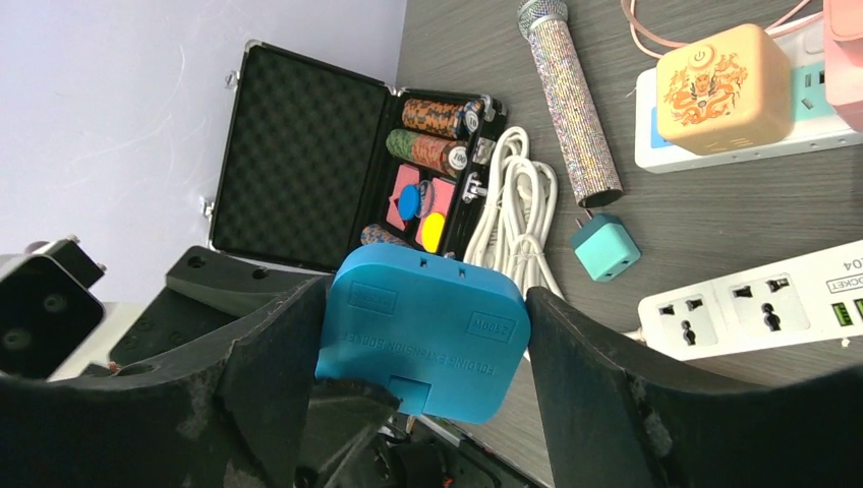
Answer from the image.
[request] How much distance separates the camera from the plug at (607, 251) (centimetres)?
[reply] 35.8 centimetres
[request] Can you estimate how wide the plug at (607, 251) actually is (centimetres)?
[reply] 4.3 centimetres
